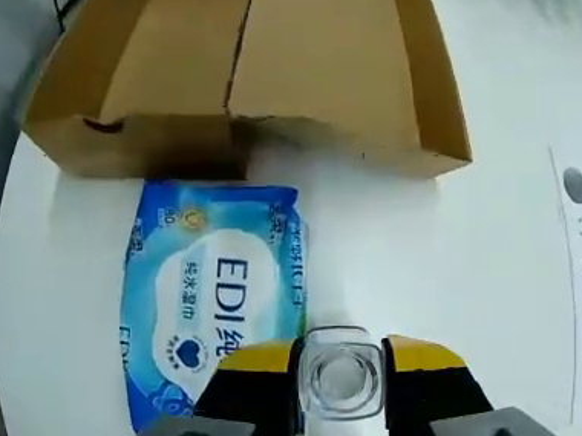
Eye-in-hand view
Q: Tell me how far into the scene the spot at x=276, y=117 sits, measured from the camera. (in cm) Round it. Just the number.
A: 15
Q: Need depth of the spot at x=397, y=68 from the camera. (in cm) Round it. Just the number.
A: 24
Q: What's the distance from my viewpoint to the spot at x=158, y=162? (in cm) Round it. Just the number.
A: 21
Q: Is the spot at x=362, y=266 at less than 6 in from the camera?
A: nope
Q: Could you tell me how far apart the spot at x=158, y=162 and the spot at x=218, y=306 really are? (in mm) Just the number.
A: 104
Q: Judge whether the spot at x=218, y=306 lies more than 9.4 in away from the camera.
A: nope
